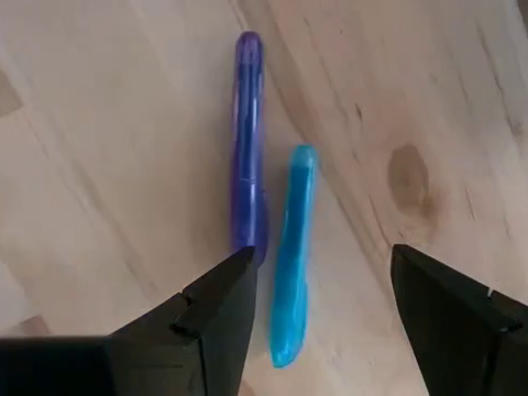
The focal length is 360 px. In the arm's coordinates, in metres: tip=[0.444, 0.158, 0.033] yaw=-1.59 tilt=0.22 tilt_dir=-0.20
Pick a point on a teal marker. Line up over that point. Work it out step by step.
Teal marker: pixel (290, 253)
Spot straight below the gripper: (317, 230)
Error right in the picture: about -0.011 m
Error up in the picture: about -0.007 m
Picture right, in the arm's axes = (cos(yaw), sin(yaw)) = (cos(-1.59), sin(-1.59)) = (-0.019, -1.000)
Picture up, in the arm's axes = (-sin(yaw), cos(yaw)) = (1.000, -0.019)
Move = error right * picture right + error up * picture up = -0.011 * (-0.019, -1.000) + (-0.007) * (1.000, -0.019) = (-0.007, 0.011) m
Target = tip + move = (0.444, 0.158) + (-0.007, 0.011) = (0.437, 0.169) m
Distance to move = sqrt((-0.007)^2 + 0.011^2) = 0.013 m
Lined up before moving (within 0.02 m)? 0.013 < 0.02, so yes
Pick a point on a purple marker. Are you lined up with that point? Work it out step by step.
Purple marker: pixel (248, 165)
Spot straight below the gripper: (317, 230)
Error right in the picture: about -0.027 m
Error up in the picture: about 0.026 m
Picture right, in the arm's axes = (cos(yaw), sin(yaw)) = (cos(-1.59), sin(-1.59)) = (-0.019, -1.000)
Picture up, in the arm's axes = (-sin(yaw), cos(yaw)) = (1.000, -0.019)
Move = error right * picture right + error up * picture up = -0.027 * (-0.019, -1.000) + 0.026 * (1.000, -0.019) = (0.027, 0.027) m
Target = tip + move = (0.444, 0.158) + (0.027, 0.027) = (0.471, 0.185) m
Distance to move = sqrt(0.027^2 + 0.027^2) = 0.038 m
Lined up (within 0.02 m)? 0.038 >= 0.02, so no
